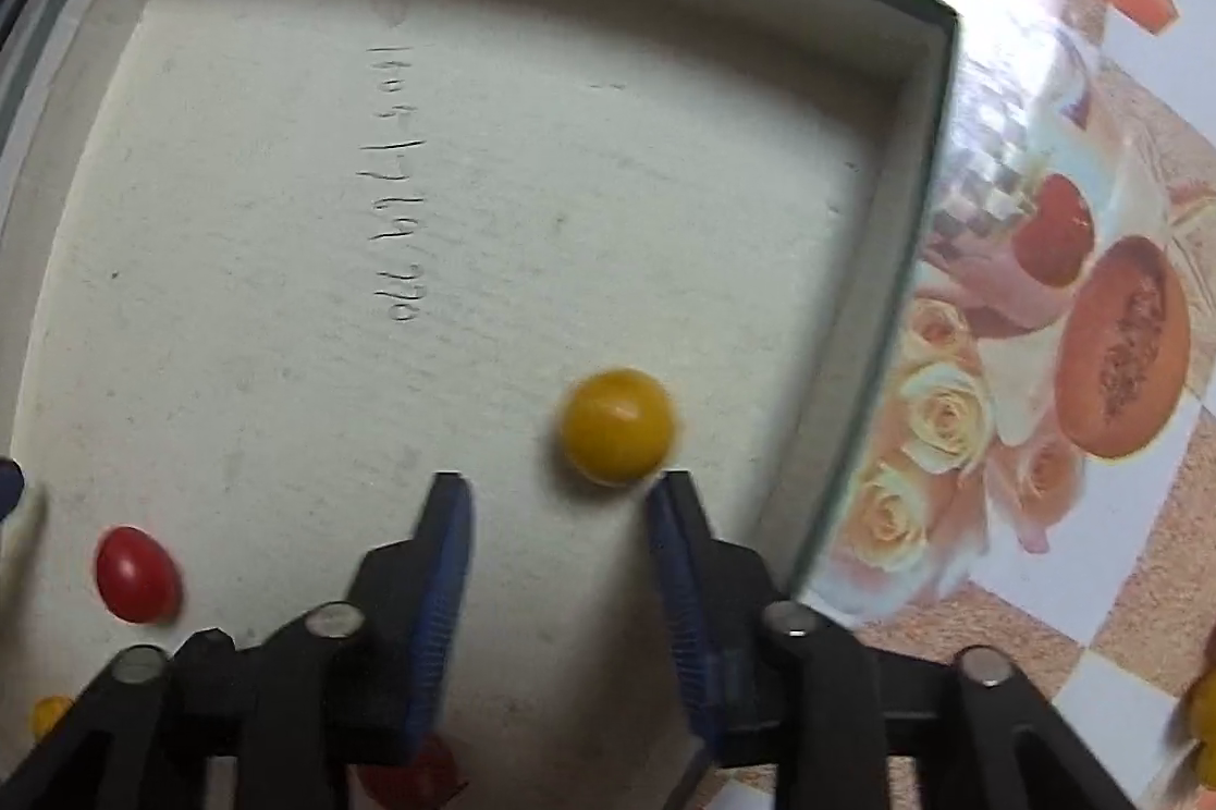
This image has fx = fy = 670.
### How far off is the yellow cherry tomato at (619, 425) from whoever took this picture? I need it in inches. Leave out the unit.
4.5

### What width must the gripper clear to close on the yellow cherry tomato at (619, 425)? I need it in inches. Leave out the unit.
0.8

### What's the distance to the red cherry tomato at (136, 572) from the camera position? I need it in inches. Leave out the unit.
4.9

